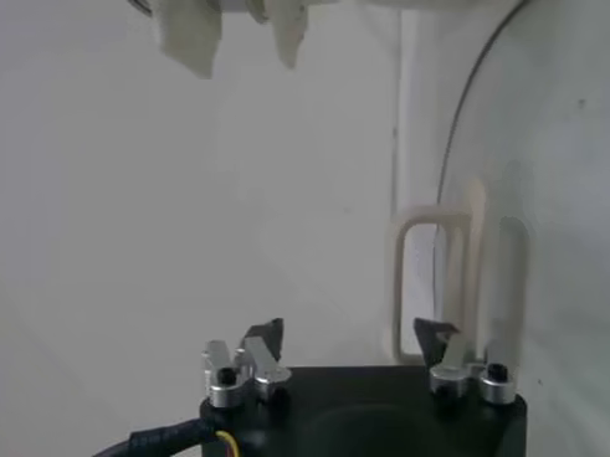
What's the depth to point (223, 205)?
About 23.1 inches.
closer to camera: point (322, 162) or point (441, 205)?
Point (441, 205).
If I'm looking through this camera, how far away is point (572, 173)?
About 6.4 inches.
Compare point (584, 409) with point (4, 376): which one is closer to the camera?
Point (584, 409).
How far from the camera would you say point (461, 383) is?
About 6.0 inches.
Checking: how far is point (461, 383) from point (441, 205)?
About 8.3 inches.
If I drew a straight line from point (223, 205) to point (572, 173), how long would it be?
About 18.9 inches.
